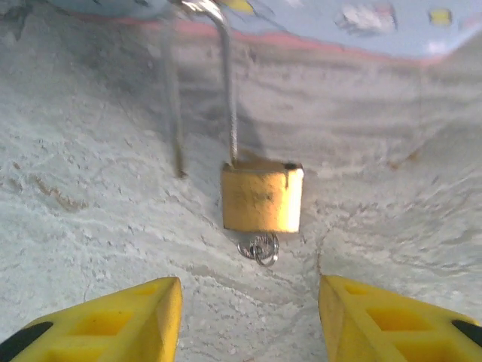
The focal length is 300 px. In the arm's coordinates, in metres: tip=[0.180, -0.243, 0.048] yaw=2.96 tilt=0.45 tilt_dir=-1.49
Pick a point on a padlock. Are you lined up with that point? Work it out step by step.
Padlock: at (262, 198)
Spot straight below the gripper: (255, 260)
Gap right in the image ≈ 0.004 m
Gap up in the image ≈ 0.028 m
Image right, in the arm's axes = (cos(yaw), sin(yaw)) = (cos(2.96), sin(2.96)) = (-0.984, 0.181)
Image up, in the arm's axes = (-sin(yaw), cos(yaw)) = (-0.181, -0.984)
Move = gap right × image right + gap up × image up = 0.004 × (-0.984, 0.181) + 0.028 × (-0.181, -0.984) = (-0.009, -0.027) m
Target = tip + move = (0.180, -0.243) + (-0.009, -0.027) = (0.171, -0.270) m
Distance to move = √((-0.009)² + (-0.027)²) = 0.028 m
Lined up (within 0.02 m)? 0.028 ≥ 0.02, so no
